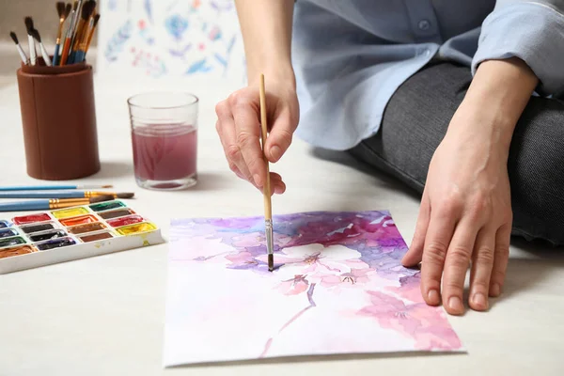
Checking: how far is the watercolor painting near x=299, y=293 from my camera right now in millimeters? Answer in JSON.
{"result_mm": 922}
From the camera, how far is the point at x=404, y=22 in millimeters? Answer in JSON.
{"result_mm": 1279}
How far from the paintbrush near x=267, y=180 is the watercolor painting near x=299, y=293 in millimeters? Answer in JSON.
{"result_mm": 121}
